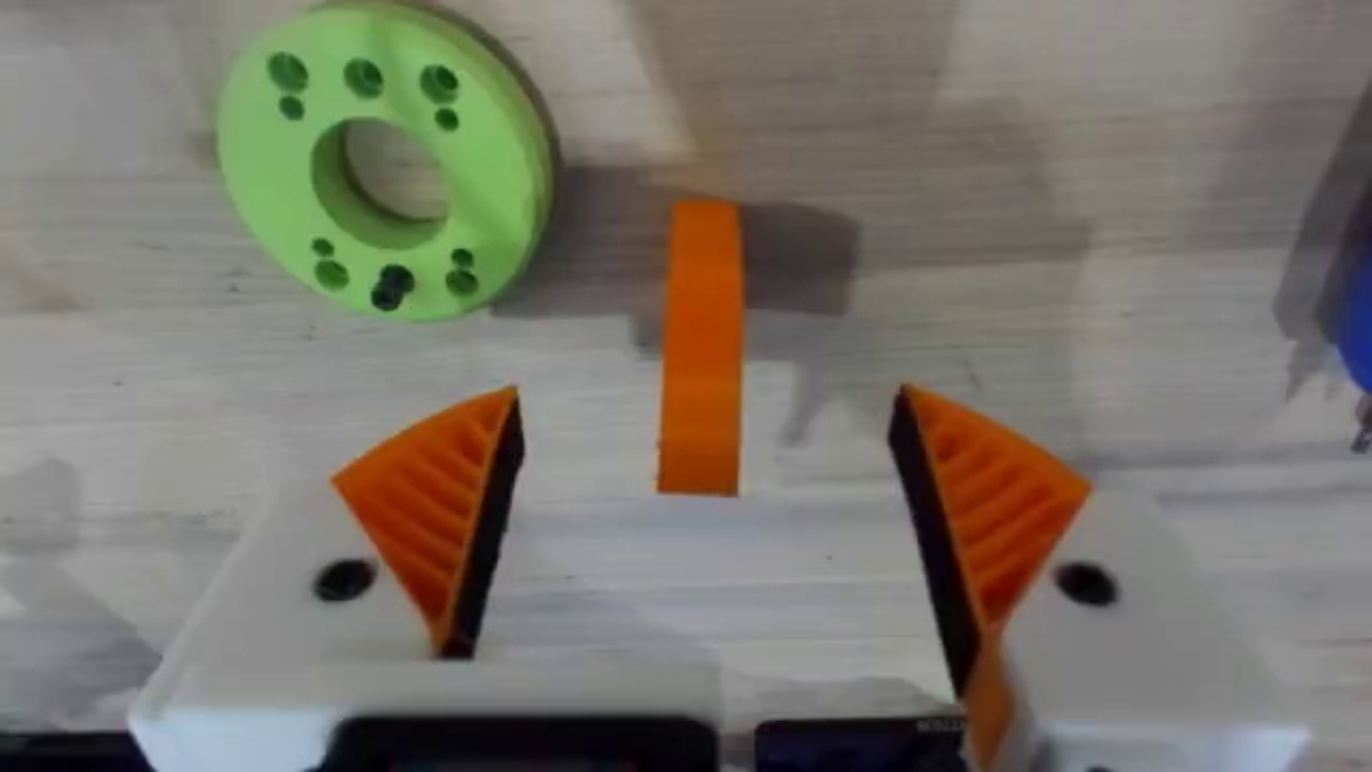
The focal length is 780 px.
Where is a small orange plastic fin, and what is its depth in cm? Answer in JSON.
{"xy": [702, 339], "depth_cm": 19.3}
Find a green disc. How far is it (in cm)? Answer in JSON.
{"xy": [359, 63], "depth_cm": 20.3}
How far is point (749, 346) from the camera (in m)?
0.267
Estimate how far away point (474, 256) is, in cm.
22.8
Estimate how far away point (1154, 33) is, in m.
0.210
